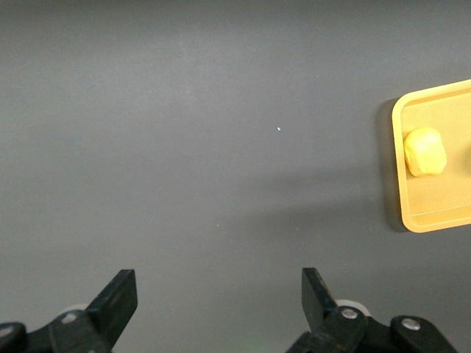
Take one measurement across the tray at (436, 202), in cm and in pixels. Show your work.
Real span ≈ 26.3 cm
Edge pixels: (431, 88), (431, 230)
Apparent span = 230 − 88 = 142 px
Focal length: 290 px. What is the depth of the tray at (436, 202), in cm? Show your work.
Depth = focal length × real span ÷ apparent span = 290 × 26.3 ÷ 142 = 53.7 cm
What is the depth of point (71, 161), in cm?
55.7
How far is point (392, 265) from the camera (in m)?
0.584
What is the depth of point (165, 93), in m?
0.524
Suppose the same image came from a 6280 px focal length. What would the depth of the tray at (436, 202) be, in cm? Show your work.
Depth = focal length × real span ÷ apparent span = 6280 × 26.3 ÷ 142 = 1163.1 cm
